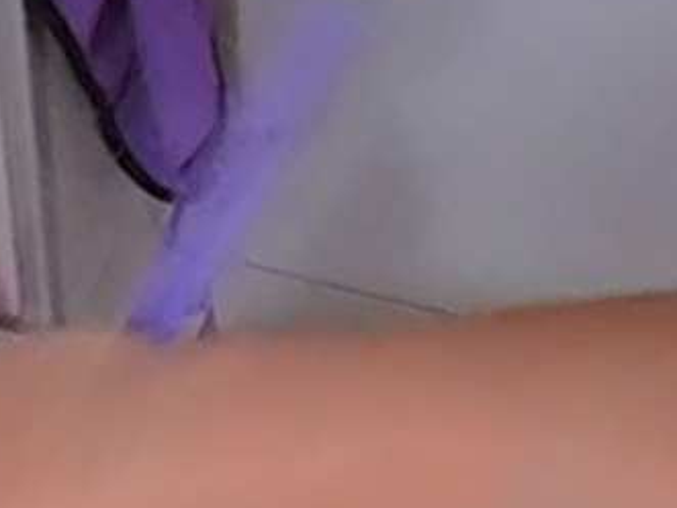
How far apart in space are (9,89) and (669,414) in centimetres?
48.7

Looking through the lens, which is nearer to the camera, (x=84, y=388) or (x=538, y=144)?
(x=84, y=388)

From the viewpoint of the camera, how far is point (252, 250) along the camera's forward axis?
1025mm

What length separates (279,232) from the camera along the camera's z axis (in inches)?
40.25

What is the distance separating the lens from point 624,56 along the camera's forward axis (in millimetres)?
951

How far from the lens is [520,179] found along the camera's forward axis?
102.0 centimetres

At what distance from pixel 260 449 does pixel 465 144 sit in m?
0.666

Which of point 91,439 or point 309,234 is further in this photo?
point 309,234

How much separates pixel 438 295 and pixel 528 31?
211 millimetres

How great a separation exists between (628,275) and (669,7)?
21.8 centimetres

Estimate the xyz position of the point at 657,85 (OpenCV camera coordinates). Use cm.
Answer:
(20.4, -10.8, 96.3)

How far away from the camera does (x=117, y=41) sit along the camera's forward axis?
77.4 cm

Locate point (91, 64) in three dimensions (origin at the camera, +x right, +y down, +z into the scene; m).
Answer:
(-0.128, -0.098, 0.757)

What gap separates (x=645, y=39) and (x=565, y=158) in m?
0.108

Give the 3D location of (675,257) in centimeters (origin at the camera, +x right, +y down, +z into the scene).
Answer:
(23.6, 0.2, 105.6)

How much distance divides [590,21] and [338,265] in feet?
0.800

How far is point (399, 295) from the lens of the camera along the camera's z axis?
1048 mm

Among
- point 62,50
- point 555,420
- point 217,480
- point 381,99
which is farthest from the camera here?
point 381,99

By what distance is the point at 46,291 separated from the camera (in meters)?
0.809

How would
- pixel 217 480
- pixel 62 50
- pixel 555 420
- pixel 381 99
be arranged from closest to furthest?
pixel 555 420, pixel 217 480, pixel 62 50, pixel 381 99

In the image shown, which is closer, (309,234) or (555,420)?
(555,420)

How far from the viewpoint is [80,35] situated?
2.426ft

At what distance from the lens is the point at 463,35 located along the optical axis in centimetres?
94.3
